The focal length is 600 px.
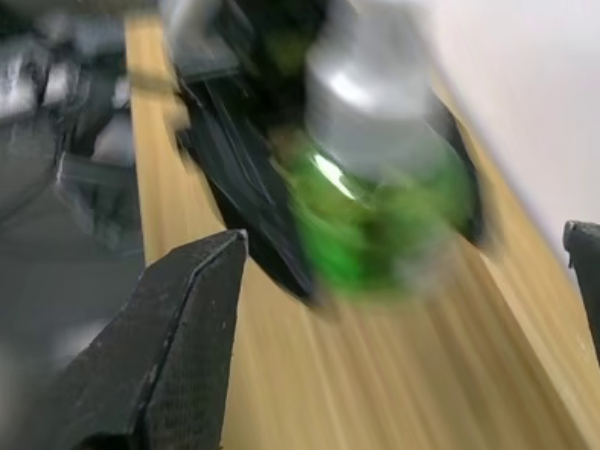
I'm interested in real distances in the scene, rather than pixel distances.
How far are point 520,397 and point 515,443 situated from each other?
0.03m

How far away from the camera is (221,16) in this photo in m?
0.18

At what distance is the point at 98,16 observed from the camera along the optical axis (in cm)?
29.5

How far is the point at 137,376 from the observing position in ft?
0.22

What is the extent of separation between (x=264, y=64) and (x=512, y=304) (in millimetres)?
305

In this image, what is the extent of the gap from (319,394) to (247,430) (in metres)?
0.05

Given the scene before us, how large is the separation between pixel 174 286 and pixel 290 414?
32.4 cm

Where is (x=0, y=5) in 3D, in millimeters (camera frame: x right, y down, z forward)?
(-142, -104, 287)

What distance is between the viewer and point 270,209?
0.522 feet

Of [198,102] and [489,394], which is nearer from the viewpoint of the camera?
[198,102]

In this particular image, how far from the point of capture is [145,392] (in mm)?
64

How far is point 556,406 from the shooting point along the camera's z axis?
36.8 cm

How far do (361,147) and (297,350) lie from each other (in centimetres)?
28.5

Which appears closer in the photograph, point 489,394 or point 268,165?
point 268,165

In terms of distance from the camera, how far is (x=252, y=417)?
385 mm

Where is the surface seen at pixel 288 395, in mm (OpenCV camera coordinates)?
(-6, 109, 391)

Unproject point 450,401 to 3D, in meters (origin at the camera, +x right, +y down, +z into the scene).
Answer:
(0.097, 0.113, 0.382)

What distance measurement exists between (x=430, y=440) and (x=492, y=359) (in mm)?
70

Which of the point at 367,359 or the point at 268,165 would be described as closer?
the point at 268,165

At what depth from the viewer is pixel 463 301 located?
16.78 inches

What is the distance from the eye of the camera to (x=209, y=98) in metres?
0.18
